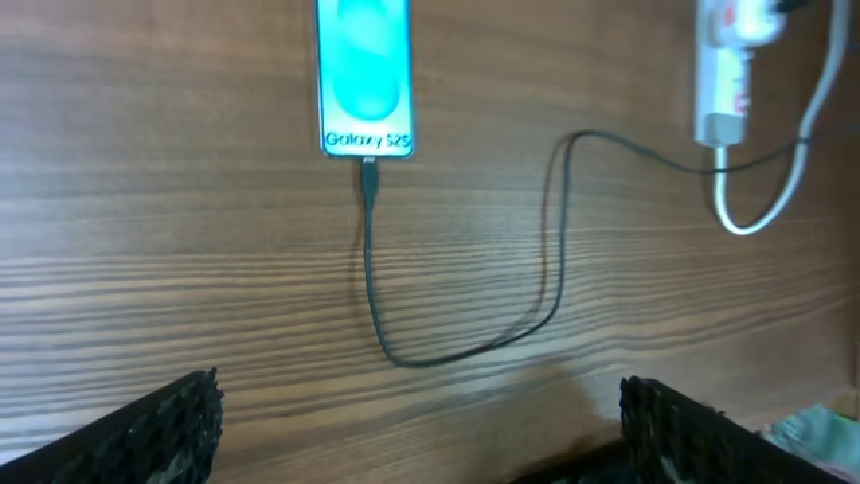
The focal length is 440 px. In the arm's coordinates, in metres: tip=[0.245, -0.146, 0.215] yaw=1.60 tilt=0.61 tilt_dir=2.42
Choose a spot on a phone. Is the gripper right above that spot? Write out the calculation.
Phone: at (363, 26)
Spot straight below the gripper: (286, 280)
Offset right in the picture ~ 0.049 m
Offset up in the picture ~ 0.183 m
Picture right, in the arm's axes = (cos(yaw), sin(yaw)) = (cos(1.60), sin(1.60)) = (-0.029, 1.000)
Picture up, in the arm's axes = (-sin(yaw), cos(yaw)) = (-1.000, -0.029)
Move = offset right * picture right + offset up * picture up = 0.049 * (-0.029, 1.000) + 0.183 * (-1.000, -0.029) = (-0.184, 0.044) m
Goal = tip + move = (0.245, -0.146) + (-0.184, 0.044) = (0.061, -0.102) m
Length of the move = sqrt((-0.184)**2 + 0.044**2) = 0.189 m
Lined up (within 0.02 m)? 0.189 >= 0.02, so no
